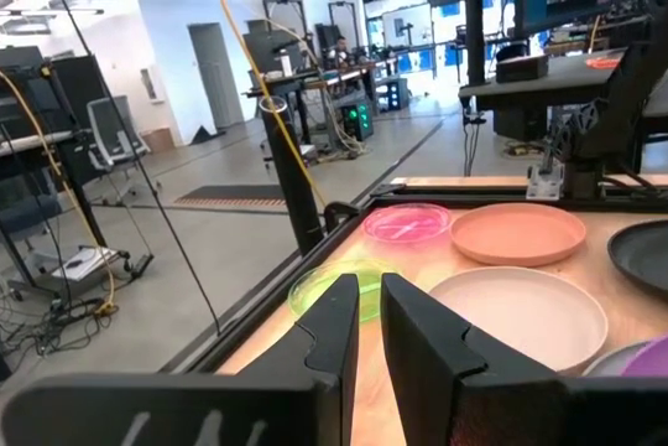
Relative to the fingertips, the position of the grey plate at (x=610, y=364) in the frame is lower.
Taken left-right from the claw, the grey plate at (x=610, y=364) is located 242 millimeters right.
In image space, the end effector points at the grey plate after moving down.
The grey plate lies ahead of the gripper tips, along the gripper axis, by 201 millimeters.
